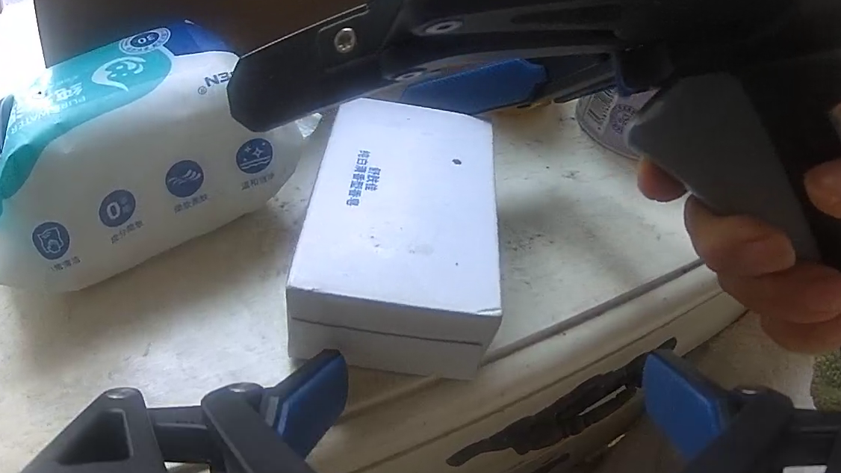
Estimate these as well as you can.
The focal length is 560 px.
Query: Does the white box near (393,279) measure less than 0.04 meters from side to side? Write 1 for yes and 0 for no.
Result: 0
Query: Estimate depth: the white box near (393,279).
Result: about 0.158 meters
